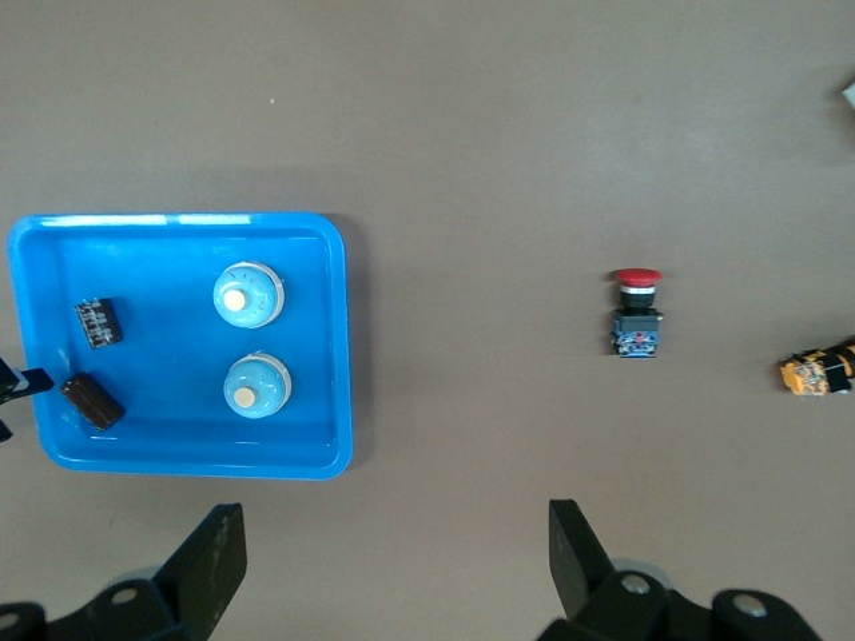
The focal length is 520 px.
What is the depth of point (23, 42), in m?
0.482
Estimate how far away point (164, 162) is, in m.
0.494
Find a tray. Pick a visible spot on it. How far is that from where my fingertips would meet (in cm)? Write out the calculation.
Where the fingertips would meet: pixel (396, 510), depth ≈ 16.4 cm
Tray: pixel (155, 263), depth ≈ 51.2 cm
Ahead = object depth - fingertip depth = 51.2 - 16.4 = 34.8 cm
Right of the fingertips ≈ -26.3 cm
Down from the fingertips ≈ -11.8 cm
Straight-line distance = √(ahead² + right² + down²) = √(34.8² + (-26.3)² + (-11.8)²) = 45.2 cm
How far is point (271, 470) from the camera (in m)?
0.519
